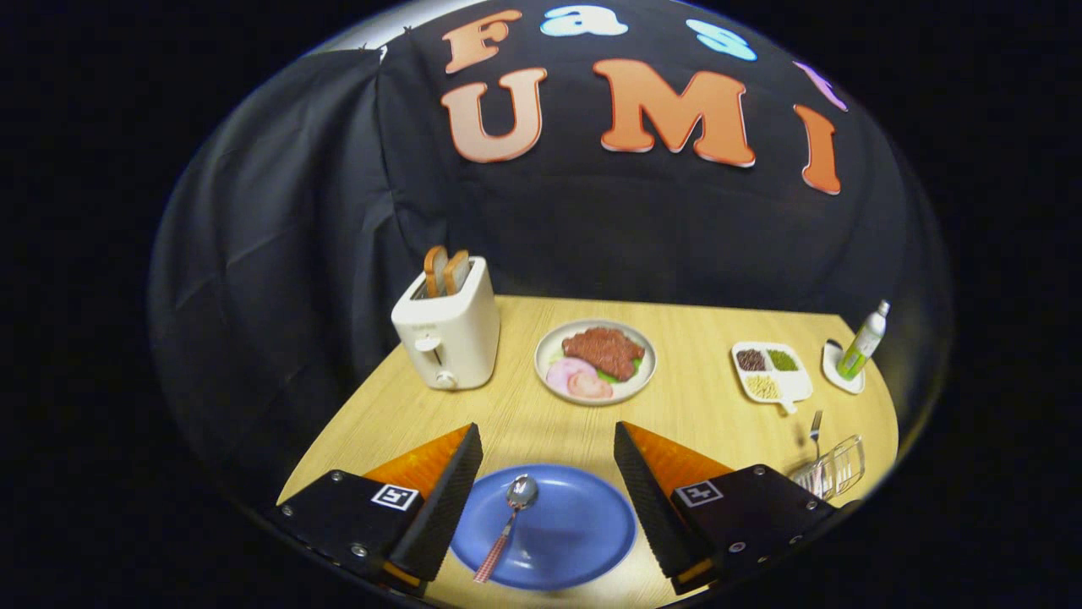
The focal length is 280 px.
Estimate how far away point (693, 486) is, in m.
0.065
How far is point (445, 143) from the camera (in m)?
0.577
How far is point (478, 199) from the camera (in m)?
0.675
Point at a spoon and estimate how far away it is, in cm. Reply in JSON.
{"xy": [524, 487], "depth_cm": 24.7}
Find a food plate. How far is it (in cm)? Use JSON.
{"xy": [569, 375], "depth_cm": 42.3}
